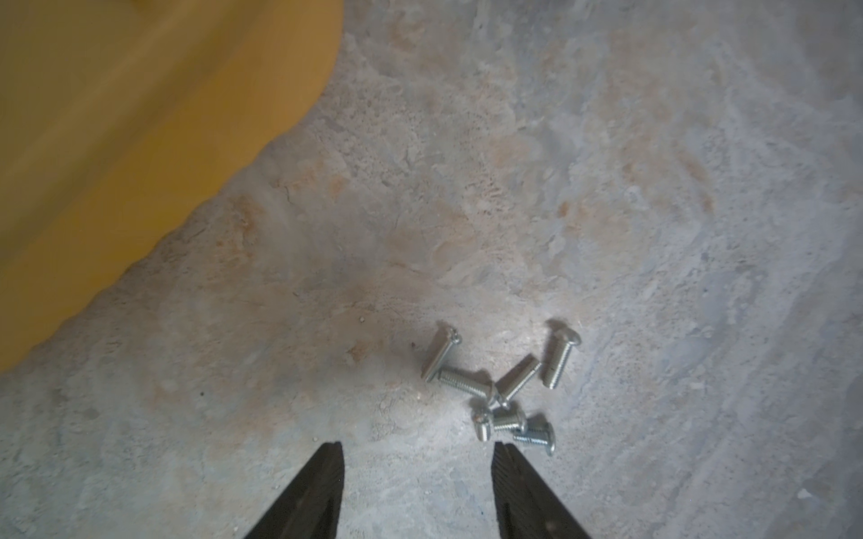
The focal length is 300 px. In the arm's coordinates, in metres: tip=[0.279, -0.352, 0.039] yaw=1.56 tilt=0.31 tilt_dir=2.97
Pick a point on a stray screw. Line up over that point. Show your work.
Stray screw: at (456, 380)
Going straight down, the gripper lands at: (417, 408)
Error right in the picture: about 0.015 m
Error up in the picture: about 0.011 m
Picture right, in the arm's axes = (cos(yaw), sin(yaw)) = (cos(1.56), sin(1.56)) = (0.011, 1.000)
Picture up, in the arm's axes = (-sin(yaw), cos(yaw)) = (-1.000, 0.011)
Move = error right * picture right + error up * picture up = 0.015 * (0.011, 1.000) + 0.011 * (-1.000, 0.011) = (-0.011, 0.015) m
Goal = tip + move = (0.279, -0.352) + (-0.011, 0.015) = (0.268, -0.337) m
Distance to move = sqrt((-0.011)^2 + 0.015^2) = 0.019 m
Lined up to begin with (within 0.02 m)? 0.019 < 0.02, so yes
